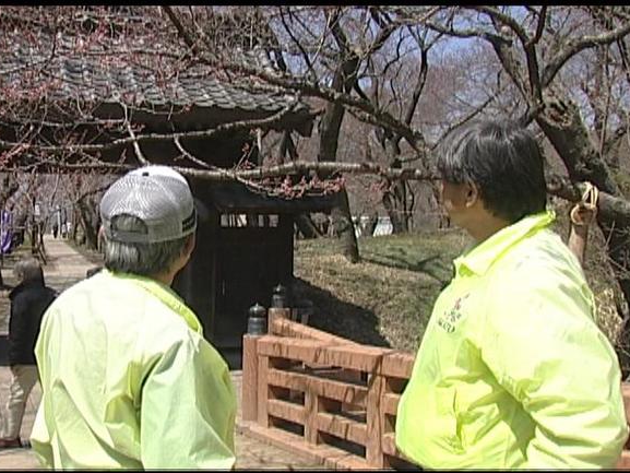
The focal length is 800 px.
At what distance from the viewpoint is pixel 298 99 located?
735 cm

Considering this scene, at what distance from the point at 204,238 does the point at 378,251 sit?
20.3 feet

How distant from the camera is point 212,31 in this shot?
5845 millimetres

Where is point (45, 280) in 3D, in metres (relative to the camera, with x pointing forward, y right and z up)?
(5.58, -1.87, -0.30)

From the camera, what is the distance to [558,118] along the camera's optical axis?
5236mm

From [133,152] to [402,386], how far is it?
174 inches

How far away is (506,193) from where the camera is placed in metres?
1.36

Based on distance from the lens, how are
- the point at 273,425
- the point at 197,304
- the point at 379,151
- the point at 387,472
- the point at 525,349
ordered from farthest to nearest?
the point at 379,151 → the point at 197,304 → the point at 273,425 → the point at 387,472 → the point at 525,349

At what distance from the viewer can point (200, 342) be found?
127cm

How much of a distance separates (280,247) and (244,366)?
3.64m

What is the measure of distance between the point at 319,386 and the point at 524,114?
2.22m

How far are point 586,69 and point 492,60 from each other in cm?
414

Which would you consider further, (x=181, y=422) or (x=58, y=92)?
(x=58, y=92)

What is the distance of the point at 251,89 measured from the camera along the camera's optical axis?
240 inches

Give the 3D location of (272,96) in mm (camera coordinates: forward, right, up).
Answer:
(7784, -414, 1358)

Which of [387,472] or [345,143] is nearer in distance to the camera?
[387,472]

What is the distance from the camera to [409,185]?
17082mm

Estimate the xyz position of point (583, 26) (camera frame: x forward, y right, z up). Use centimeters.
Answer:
(599, 201, 157)

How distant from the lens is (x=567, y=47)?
5263 millimetres

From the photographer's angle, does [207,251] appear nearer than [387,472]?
No

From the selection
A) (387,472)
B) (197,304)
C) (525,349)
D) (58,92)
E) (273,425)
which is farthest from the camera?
(197,304)

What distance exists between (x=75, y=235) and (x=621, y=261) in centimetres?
861

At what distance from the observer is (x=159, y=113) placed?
712 cm
